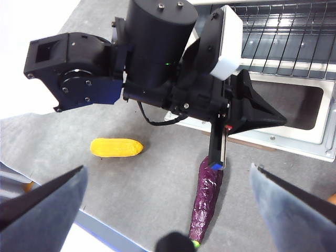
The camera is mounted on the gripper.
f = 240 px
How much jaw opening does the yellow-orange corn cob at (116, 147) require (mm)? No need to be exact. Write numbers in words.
forty millimetres
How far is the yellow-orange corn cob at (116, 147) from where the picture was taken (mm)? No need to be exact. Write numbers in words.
five hundred ten millimetres
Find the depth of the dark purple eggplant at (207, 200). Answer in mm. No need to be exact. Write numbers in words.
three hundred eighty-eight millimetres
